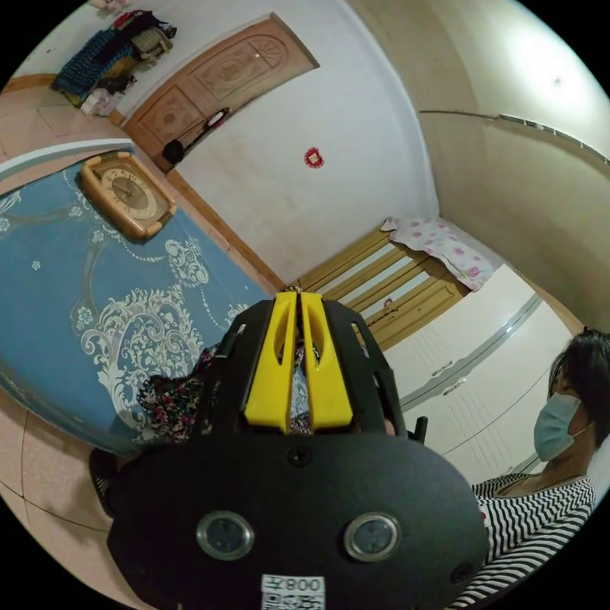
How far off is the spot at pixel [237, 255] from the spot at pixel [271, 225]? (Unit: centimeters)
About 73.9 cm.

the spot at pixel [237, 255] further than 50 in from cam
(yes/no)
Yes

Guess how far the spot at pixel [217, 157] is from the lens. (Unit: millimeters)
2253 mm from the camera.

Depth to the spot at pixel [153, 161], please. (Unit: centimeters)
Approximately 199.1 cm.

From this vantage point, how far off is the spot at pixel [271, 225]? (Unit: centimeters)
314.4 cm from the camera.

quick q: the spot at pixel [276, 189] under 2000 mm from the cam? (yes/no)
No

